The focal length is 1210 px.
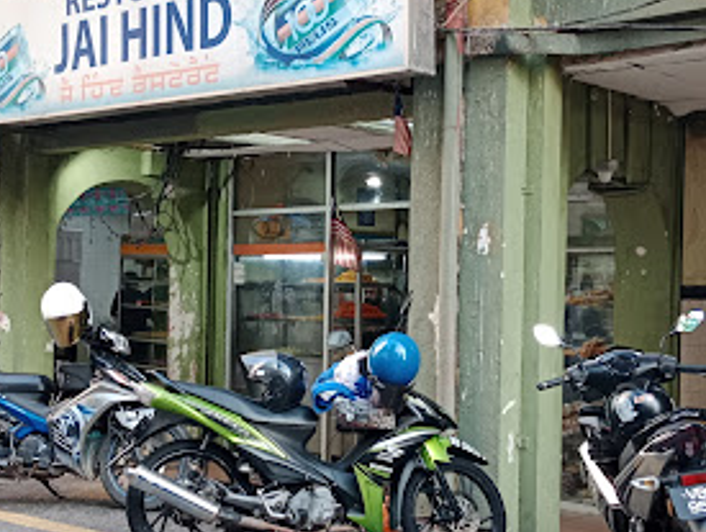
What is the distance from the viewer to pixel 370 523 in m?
6.77

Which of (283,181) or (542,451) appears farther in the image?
(283,181)

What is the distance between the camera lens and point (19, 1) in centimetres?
1045

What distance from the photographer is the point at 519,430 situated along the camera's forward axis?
7588 mm

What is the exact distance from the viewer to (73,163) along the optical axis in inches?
463

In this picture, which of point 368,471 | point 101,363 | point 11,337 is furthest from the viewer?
point 11,337

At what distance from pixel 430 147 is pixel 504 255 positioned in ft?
3.03

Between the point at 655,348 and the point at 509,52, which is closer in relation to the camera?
the point at 509,52

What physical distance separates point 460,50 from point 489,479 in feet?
8.75

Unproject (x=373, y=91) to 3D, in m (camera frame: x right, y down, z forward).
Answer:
(0.14, -1.21, 8.39)

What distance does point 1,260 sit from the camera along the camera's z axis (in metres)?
11.4

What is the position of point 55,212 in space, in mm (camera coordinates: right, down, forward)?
(-2872, -519, 11741)

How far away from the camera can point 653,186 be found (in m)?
9.16

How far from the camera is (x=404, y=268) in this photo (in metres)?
11.3

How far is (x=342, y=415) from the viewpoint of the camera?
687cm

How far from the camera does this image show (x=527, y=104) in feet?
25.0

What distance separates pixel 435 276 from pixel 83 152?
5169mm

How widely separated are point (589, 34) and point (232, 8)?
260cm

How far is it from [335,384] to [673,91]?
348 cm

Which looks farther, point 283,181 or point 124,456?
point 283,181

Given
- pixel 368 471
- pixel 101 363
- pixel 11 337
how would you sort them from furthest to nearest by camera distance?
pixel 11 337 → pixel 101 363 → pixel 368 471

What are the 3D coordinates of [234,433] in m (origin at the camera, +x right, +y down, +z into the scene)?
(-0.66, 0.94, 6.84)

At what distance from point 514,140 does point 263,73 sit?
6.27 feet
